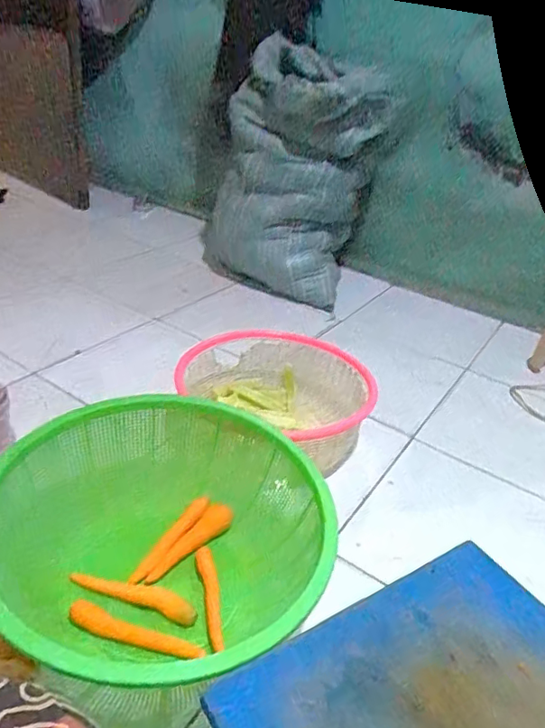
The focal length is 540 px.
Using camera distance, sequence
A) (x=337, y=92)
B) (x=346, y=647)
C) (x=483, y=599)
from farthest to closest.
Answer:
(x=337, y=92) > (x=483, y=599) > (x=346, y=647)

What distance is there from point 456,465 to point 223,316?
2.238 feet

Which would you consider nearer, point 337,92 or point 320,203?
point 337,92

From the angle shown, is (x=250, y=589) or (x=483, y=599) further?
(x=250, y=589)

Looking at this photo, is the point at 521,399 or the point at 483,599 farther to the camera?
the point at 521,399

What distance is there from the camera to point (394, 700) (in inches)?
16.85

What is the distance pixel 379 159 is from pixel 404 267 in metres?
0.28

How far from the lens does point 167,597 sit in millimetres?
621

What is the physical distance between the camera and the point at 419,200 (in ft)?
4.17

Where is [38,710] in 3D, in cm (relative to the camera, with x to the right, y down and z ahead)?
(-16.0, 23.7, 37.1)

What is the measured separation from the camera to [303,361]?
3.208 feet

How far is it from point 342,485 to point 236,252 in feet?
2.24

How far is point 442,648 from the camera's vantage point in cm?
46.8

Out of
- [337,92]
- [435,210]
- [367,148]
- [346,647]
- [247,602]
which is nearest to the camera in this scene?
[346,647]

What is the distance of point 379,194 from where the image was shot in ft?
4.14

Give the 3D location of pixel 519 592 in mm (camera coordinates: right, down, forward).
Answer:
(240, 223, 527)

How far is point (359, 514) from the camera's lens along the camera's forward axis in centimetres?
77.6

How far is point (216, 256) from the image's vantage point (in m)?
1.32

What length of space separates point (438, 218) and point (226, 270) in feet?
1.71

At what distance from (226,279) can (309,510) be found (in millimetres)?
807

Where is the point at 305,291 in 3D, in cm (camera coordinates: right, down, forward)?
(8.1, -17.8, 133.1)

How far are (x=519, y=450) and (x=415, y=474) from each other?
0.21 meters

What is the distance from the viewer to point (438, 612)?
1.638 feet
